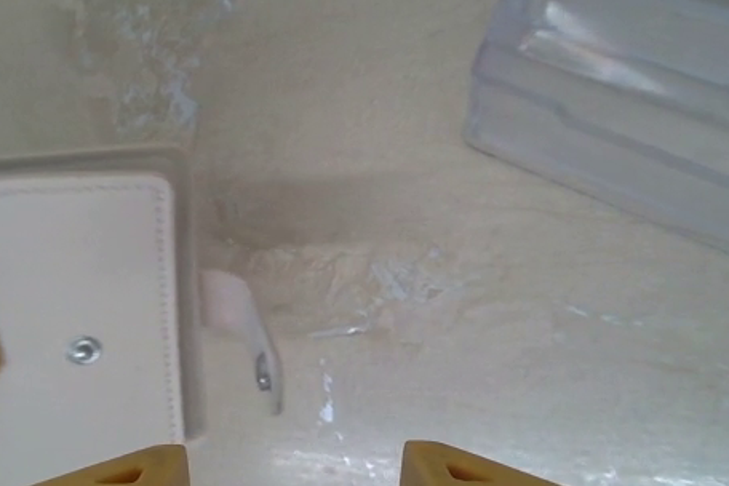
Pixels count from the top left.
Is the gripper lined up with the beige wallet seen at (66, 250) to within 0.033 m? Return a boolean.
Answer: False
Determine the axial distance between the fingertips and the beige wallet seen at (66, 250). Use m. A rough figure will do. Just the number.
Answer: 0.07
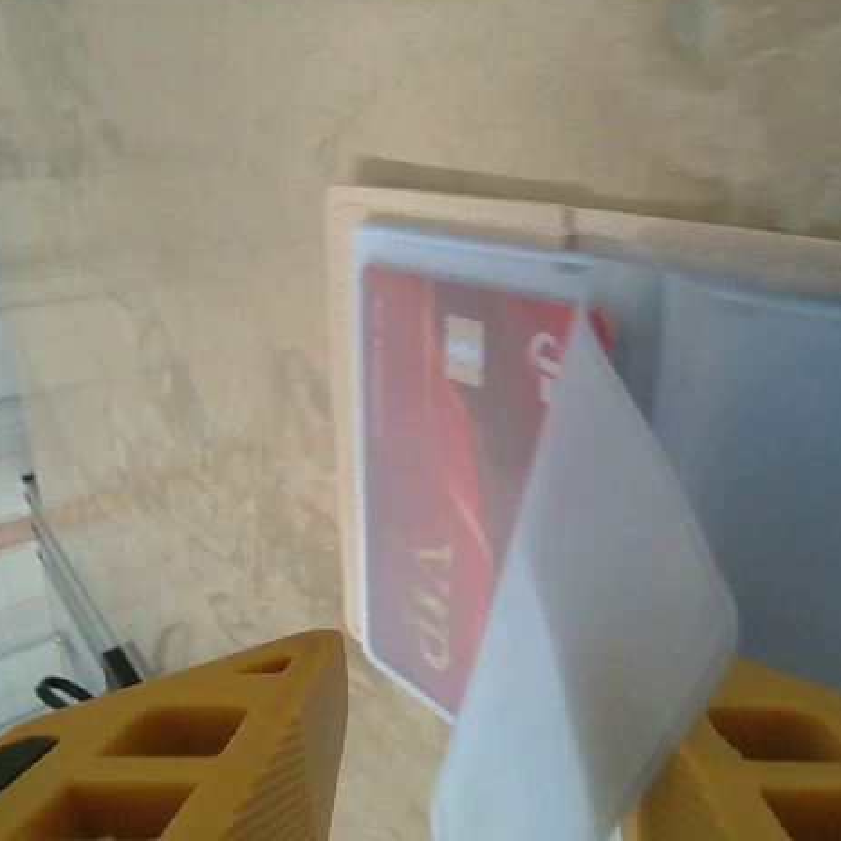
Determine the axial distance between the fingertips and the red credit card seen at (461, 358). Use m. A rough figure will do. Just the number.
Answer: 0.04
